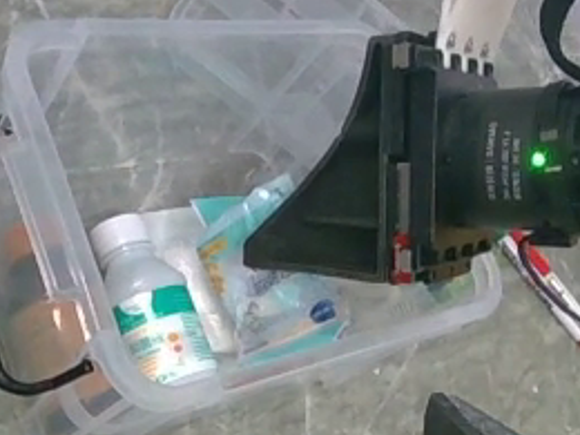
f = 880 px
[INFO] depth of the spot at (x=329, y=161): 38.0 centimetres.
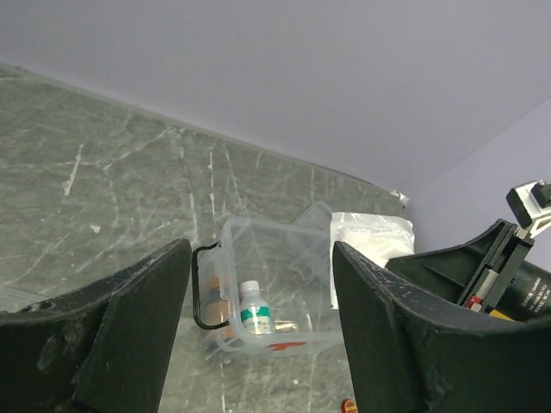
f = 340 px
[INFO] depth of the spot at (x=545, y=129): 76.2 centimetres.
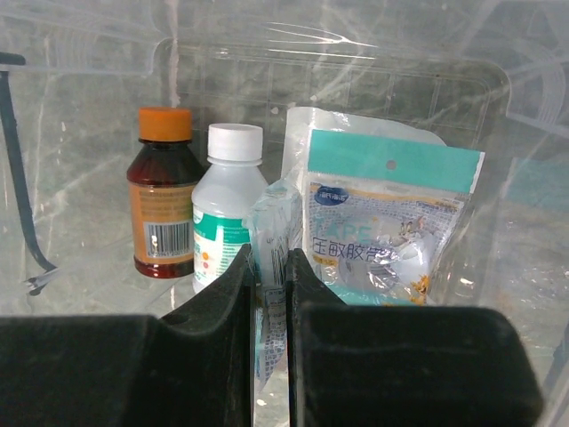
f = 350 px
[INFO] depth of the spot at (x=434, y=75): 16.9 centimetres.
